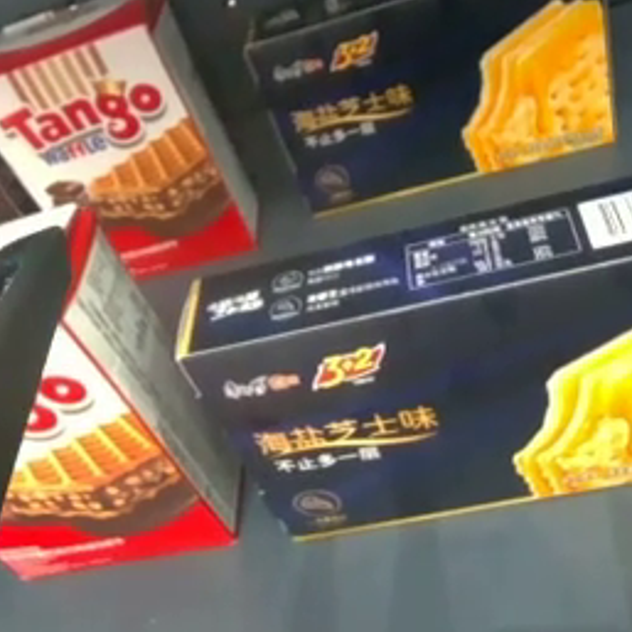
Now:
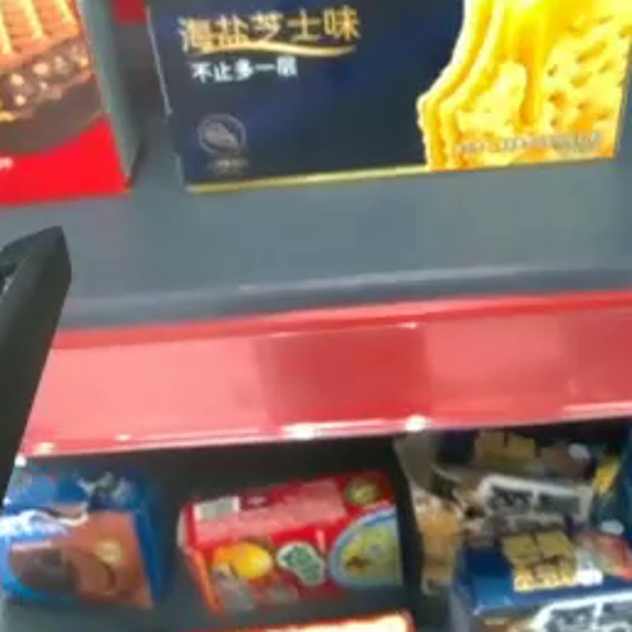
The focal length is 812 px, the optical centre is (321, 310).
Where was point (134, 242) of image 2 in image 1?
[248, 620]
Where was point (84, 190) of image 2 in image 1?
[194, 546]
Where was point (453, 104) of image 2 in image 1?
[552, 454]
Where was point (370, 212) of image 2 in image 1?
[478, 567]
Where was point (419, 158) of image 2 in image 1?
[524, 492]
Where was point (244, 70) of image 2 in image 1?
[327, 460]
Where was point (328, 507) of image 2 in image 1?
out of view
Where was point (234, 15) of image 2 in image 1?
[308, 426]
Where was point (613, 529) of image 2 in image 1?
out of view
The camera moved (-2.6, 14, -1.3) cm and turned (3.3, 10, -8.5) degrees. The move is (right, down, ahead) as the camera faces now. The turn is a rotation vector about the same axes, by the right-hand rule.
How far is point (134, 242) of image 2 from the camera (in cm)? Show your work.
Same point in image 1: (248, 620)
Lens distortion: small
Without the rotation = (248, 620) rotated by (-3.3, -10, 8.5) degrees = (46, 661)
Parallax in y = 661 - 242 = 419 px
Pixels from centre = 661 - 310 = 351 px
Depth = (focal length · move down - pixels from centre · move ahead) / parallax = (812 · 14 - 351 · (-1.3)) / 419 = (11368 - (-456.3)) / 419 = 11824.3 / 419 = 28.2 cm
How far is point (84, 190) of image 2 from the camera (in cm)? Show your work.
Same point in image 1: (194, 546)
Lens distortion: small
Without the rotation = (194, 546) rotated by (-3.3, -10, 8.5) degrees = (0, 577)
Parallax in y = 577 - 190 = 387 px
Pixels from centre = 577 - 310 = 267 px
Depth = (focal length · move down - pixels from centre · move ahead) / parallax = (812 · 14 - 267 · (-1.3)) / 387 = (11368 - (-347.1)) / 387 = 11715.1 / 387 = 30.3 cm
